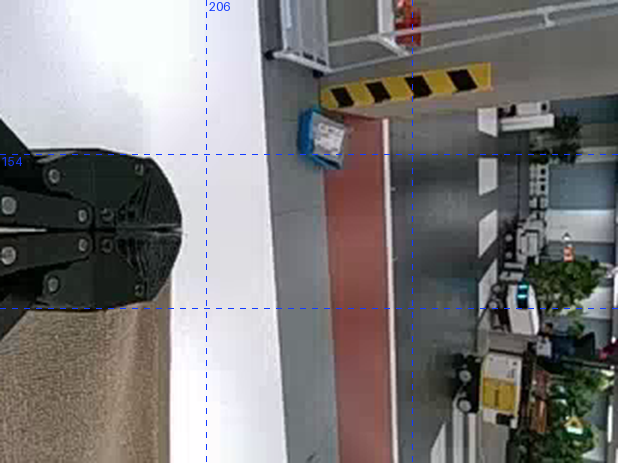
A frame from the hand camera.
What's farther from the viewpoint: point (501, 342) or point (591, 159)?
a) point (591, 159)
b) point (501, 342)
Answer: a
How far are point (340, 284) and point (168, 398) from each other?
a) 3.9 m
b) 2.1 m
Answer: b
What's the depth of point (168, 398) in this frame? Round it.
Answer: 0.3 m
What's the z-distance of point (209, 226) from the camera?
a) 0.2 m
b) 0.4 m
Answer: b
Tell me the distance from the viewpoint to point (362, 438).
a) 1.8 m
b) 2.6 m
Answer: b
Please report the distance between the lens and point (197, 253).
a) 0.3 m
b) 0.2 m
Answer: a
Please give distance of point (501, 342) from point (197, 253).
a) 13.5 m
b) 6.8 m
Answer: b
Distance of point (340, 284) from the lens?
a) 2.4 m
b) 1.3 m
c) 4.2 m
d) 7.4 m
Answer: a
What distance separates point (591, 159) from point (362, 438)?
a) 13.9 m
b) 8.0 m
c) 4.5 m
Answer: a
